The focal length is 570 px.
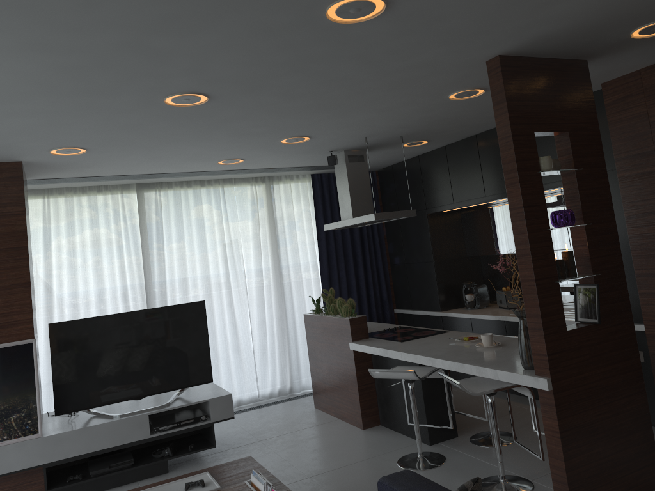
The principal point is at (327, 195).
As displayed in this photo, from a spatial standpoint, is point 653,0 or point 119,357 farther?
point 119,357

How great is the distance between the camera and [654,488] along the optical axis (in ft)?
10.6

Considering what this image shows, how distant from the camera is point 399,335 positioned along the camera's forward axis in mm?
5031

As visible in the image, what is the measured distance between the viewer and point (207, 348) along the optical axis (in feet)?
16.0

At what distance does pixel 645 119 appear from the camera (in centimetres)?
389

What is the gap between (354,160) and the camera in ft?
19.4

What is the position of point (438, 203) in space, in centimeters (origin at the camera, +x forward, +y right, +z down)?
(623, 122, 9)

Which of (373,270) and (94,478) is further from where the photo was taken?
(373,270)

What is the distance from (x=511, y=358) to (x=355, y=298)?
3.47 metres

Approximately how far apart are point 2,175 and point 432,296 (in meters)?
4.45

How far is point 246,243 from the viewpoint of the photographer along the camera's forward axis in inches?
258

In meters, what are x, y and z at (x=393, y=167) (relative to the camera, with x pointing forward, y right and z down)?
(6.99, 0.82, -0.35)

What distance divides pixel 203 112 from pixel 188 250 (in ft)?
9.81

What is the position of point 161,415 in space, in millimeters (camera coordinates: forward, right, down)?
(4762, -1399, 1862)

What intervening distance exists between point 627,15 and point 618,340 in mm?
1805

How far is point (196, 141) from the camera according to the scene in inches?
174

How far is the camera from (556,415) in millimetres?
2993

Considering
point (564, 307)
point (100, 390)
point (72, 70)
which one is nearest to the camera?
point (72, 70)

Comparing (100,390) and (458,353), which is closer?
(458,353)

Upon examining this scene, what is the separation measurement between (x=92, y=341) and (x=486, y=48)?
3.66 metres

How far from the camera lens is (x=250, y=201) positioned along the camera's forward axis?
6676 mm

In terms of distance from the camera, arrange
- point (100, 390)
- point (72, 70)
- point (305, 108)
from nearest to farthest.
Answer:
point (72, 70) → point (305, 108) → point (100, 390)

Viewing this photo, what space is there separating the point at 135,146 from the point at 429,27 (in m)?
2.58
